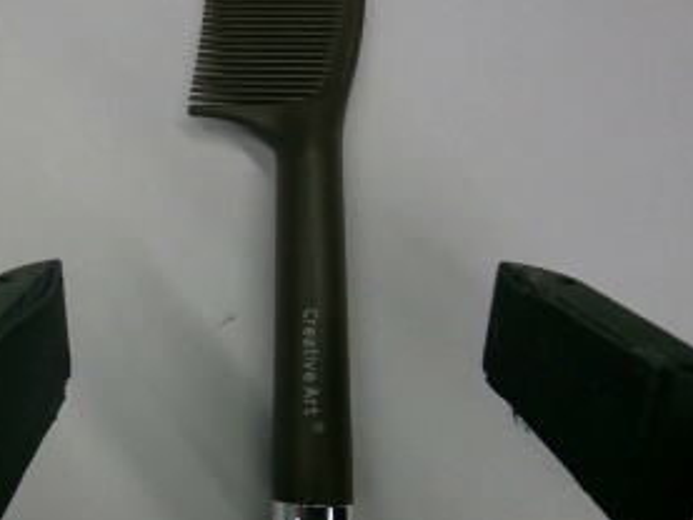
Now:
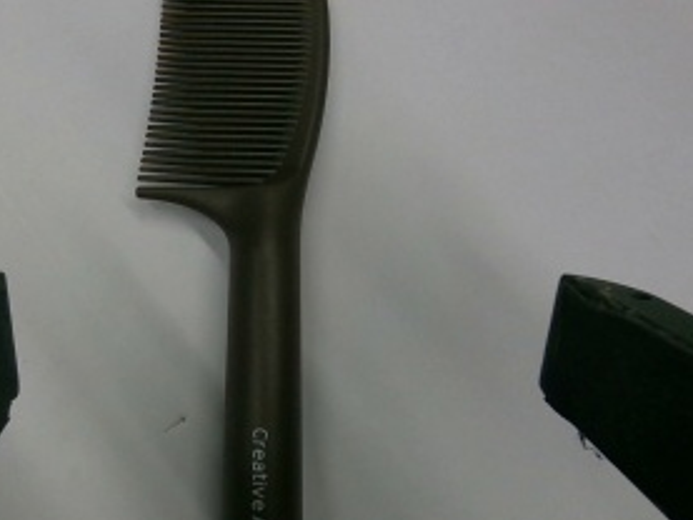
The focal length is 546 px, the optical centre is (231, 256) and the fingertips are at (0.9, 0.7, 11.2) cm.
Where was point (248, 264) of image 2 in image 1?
[295, 167]
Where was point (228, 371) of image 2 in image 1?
[277, 264]
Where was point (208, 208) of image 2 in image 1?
[255, 124]
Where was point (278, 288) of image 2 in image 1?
[323, 188]
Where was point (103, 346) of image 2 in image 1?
[159, 251]
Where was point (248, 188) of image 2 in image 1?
[293, 105]
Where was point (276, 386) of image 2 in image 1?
[324, 272]
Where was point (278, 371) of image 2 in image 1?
[326, 258]
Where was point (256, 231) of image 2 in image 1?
[301, 139]
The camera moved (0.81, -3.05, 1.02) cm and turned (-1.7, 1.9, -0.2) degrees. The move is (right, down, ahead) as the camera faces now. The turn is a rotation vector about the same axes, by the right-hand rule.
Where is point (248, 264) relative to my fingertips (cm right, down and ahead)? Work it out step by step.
In image 1: (295, 167)
Lens distortion: small
With the camera's turn undone = (295, 167) rotated by (1.7, -1.9, 0.2) degrees = (277, 151)
Disparity in y = 151 - 264 = -113 px
Pixels from centre = 151 - 256 = -105 px
Depth = (focal length * move down - pixels from centre * move ahead) / disparity = (546 * (-3.05) - (-105) * 1.02) / (-113) = (-1665.3 - (-107.1)) / (-113) = -1558.2 / (-113) = 13.8 cm
Right of the camera = (x - centre x) * depth / focal length = (248 - 231) * 13.8 / 546 = 0.4 cm
Down from the camera = (y - centre y) * depth / focal length = (264 - 256) * 13.8 / 546 = 0.2 cm
From the fingertips = (right, down, depth) - fingertips = (0.4, 0.2, 13.8) - (0.9, 0.7, 11.2) = (-0.5, -0.5, 2.6) cm
Between the fingers? no
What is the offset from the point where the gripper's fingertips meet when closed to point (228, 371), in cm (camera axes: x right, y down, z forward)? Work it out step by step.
In image 1: (277, 264)
Lens distortion: small
With the camera's turn undone = (277, 264) rotated by (1.7, -1.9, 0.2) degrees = (259, 248)
Disparity in y = 248 - 371 = -123 px
Pixels from centre = 248 - 256 = -8 px
Depth = (focal length * move down - pixels from centre * move ahead) / disparity = (546 * (-3.05) - (-8) * 1.02) / (-123) = (-1665.3 - (-8.16)) / (-123) = -1657.14 / (-123) = 13.5 cm
Right of the camera = (x - centre x) * depth / focal length = (228 - 231) * 13.5 / 546 = -0.1 cm
Down from the camera = (y - centre y) * depth / focal length = (371 - 256) * 13.5 / 546 = 2.8 cm
From the fingertips = (right, down, depth) - fingertips = (-0.1, 2.8, 13.5) - (0.9, 0.7, 11.2) = (-1.0, 2.1, 2.3) cm
Between the fingers? no
